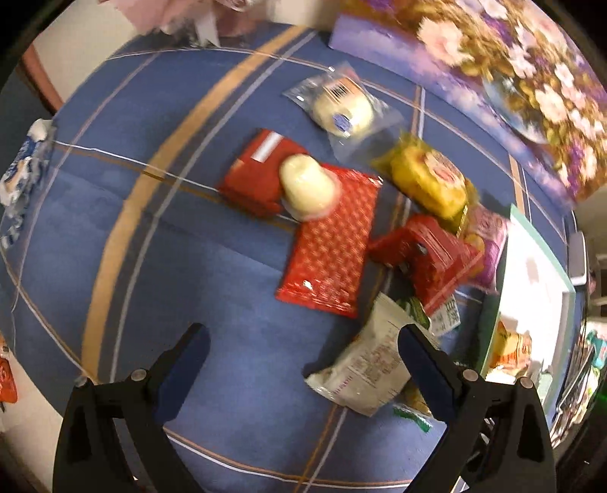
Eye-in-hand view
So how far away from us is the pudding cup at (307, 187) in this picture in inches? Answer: It's roughly 6.0 inches from the lens.
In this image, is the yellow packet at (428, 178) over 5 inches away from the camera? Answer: yes
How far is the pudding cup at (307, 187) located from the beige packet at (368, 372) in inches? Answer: The distance is about 5.3 inches.
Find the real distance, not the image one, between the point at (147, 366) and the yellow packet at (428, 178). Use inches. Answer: The distance is about 11.1 inches.
